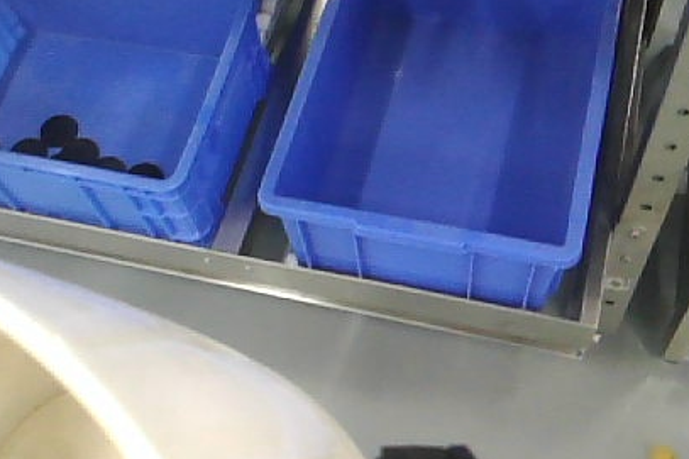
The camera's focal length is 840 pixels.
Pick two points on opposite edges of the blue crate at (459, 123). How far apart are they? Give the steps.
Actual size ≈ 36.3 cm
Opposite edges: (295, 95), (597, 147)
Size in the image = √((597 − 295)² + (147 − 95)²) = 306 px
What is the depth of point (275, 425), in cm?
11.3
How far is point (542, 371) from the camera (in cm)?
115.6
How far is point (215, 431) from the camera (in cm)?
9.9
